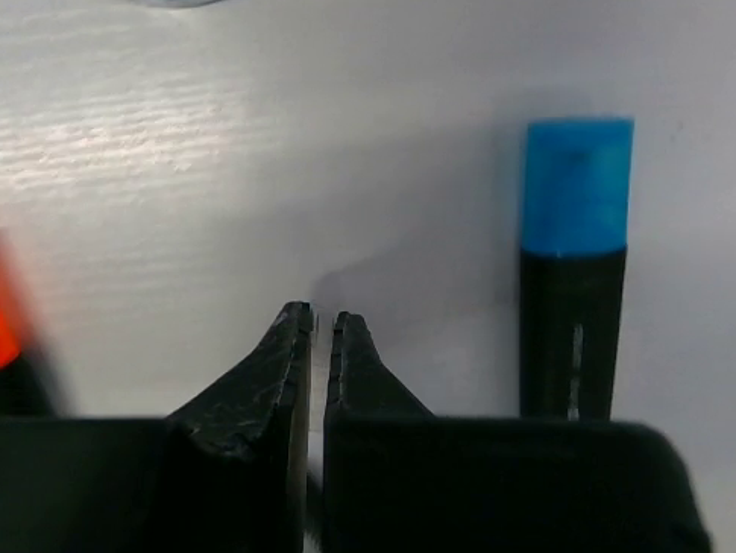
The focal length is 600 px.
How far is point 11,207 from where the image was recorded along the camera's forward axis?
147 millimetres

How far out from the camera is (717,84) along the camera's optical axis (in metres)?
0.157

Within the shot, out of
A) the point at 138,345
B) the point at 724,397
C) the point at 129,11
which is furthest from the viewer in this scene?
the point at 724,397

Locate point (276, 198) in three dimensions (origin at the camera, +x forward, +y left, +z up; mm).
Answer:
(153, 24, 20)

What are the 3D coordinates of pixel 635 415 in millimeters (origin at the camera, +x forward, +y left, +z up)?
(182, -80, -42)

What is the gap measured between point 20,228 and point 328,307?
8.2cm

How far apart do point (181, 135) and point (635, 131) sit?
0.387ft

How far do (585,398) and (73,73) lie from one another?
0.510 ft

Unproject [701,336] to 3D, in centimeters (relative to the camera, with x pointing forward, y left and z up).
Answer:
(17.7, -9.8, -1.7)

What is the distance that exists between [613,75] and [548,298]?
0.197ft

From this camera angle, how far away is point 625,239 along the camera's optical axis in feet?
0.505

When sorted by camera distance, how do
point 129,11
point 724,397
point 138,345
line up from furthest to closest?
point 724,397 → point 138,345 → point 129,11

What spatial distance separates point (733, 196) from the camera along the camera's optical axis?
0.166 m

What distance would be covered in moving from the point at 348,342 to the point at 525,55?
88 mm

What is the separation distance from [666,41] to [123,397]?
0.567ft

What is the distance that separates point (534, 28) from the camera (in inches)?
5.84

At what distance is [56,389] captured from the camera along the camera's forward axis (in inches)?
6.34

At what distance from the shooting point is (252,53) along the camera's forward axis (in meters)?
0.143

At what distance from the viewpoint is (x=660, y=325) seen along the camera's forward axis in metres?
0.175

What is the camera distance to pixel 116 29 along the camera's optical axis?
0.453 feet

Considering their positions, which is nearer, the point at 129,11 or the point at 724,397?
the point at 129,11

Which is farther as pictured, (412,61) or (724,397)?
(724,397)

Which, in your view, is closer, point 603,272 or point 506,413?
point 603,272
